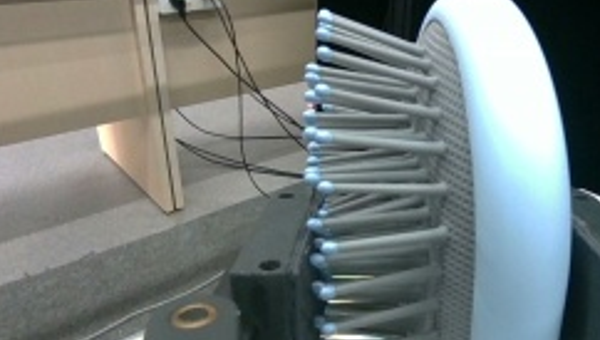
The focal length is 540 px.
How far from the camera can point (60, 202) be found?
1.80 meters

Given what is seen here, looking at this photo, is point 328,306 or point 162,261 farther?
point 162,261

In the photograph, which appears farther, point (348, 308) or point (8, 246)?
point (8, 246)

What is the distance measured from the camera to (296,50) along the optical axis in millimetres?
1745

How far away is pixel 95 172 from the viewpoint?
198.0 cm

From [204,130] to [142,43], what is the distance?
31.55 inches

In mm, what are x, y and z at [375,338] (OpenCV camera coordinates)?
(13, 29, 91)

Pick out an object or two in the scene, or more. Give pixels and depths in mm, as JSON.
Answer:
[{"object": "grey bristles", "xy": [373, 197], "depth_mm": 92}]

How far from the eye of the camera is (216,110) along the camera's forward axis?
7.989ft

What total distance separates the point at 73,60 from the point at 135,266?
55.4cm

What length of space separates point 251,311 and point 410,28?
127.0cm

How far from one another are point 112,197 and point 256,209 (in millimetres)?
468

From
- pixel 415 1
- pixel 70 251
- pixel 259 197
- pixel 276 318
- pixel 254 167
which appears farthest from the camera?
pixel 254 167

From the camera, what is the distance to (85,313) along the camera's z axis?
4.859 ft

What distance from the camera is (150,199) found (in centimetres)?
180.7

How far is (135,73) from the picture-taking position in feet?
4.96

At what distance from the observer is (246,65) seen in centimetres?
167.2

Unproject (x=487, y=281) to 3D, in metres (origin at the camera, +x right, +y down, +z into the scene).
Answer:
(0.027, 0.016, 0.075)
